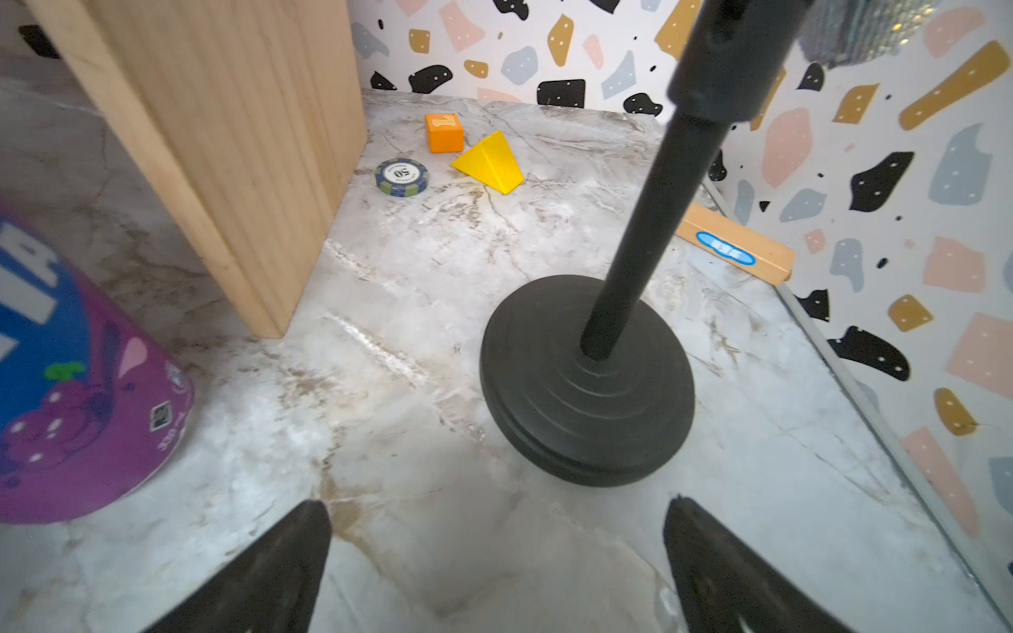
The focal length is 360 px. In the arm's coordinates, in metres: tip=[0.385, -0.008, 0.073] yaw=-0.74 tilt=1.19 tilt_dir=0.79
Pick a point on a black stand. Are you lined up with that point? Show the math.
Black stand: at (585, 365)
Going straight down, the gripper lands at: (485, 558)
Gap right in the picture: about 0.044 m
Gap up in the picture: about 0.072 m
Picture right, in the arm's axes = (cos(yaw), sin(yaw)) = (cos(-0.74), sin(-0.74)) = (0.738, -0.674)
Picture up, in the arm's axes = (-sin(yaw), cos(yaw)) = (0.674, 0.738)
Move = gap right * picture right + gap up * picture up = 0.044 * (0.738, -0.674) + 0.072 * (0.674, 0.738) = (0.081, 0.023) m
New position = tip + move = (0.385, -0.008) + (0.081, 0.023) = (0.466, 0.015) m
Length of the move = sqrt(0.081^2 + 0.023^2) = 0.084 m
Lined up (within 0.02 m)? 0.084 >= 0.02, so no
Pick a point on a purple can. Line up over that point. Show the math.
Purple can: at (96, 392)
Going straight down, the gripper lands at: (485, 558)
Gap right in the picture: about -0.127 m
Gap up in the picture: about 0.030 m
Picture right, in the arm's axes = (cos(yaw), sin(yaw)) = (cos(-0.74), sin(-0.74)) = (0.738, -0.674)
Picture up, in the arm's axes = (-sin(yaw), cos(yaw)) = (0.674, 0.738)
Move = gap right * picture right + gap up * picture up = -0.127 * (0.738, -0.674) + 0.030 * (0.674, 0.738) = (-0.074, 0.108) m
New position = tip + move = (0.385, -0.008) + (-0.074, 0.108) = (0.311, 0.100) m
Length of the move = sqrt((-0.074)^2 + 0.108^2) = 0.131 m
Already lined up (within 0.02 m)? 0.131 >= 0.02, so no
